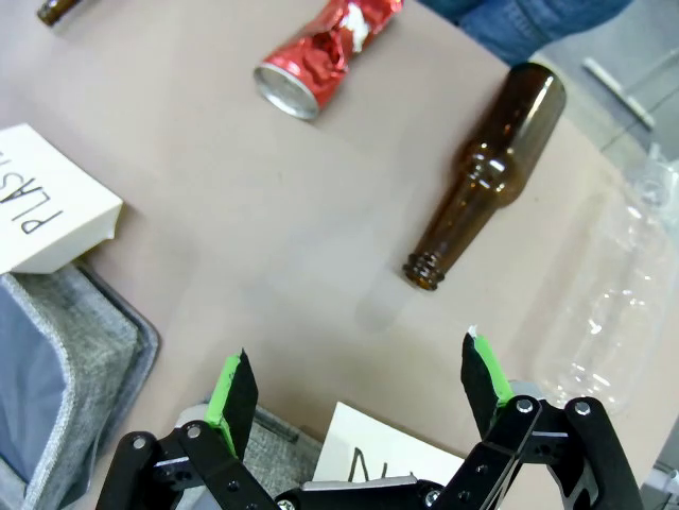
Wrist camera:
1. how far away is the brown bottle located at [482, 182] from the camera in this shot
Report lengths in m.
0.257
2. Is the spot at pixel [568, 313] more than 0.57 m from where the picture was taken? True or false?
false
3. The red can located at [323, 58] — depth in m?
0.249
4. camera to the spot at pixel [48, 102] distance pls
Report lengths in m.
0.240
